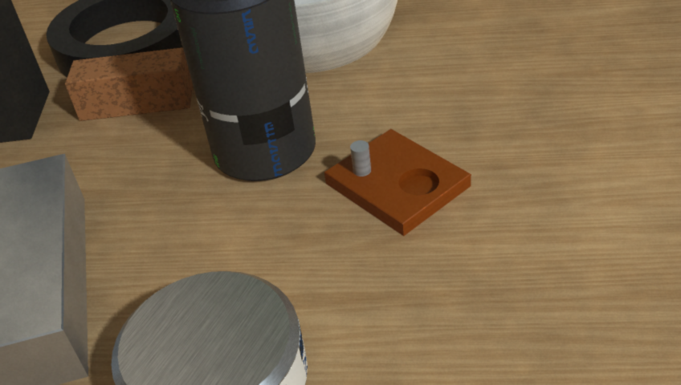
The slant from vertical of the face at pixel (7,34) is 0°.
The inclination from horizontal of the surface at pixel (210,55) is 90°.
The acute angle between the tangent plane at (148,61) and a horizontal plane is 0°.
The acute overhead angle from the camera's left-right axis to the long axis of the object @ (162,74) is 3°.
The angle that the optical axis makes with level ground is 42°.
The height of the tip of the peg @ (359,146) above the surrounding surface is 1.8 cm.
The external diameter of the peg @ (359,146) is 1.1 cm.
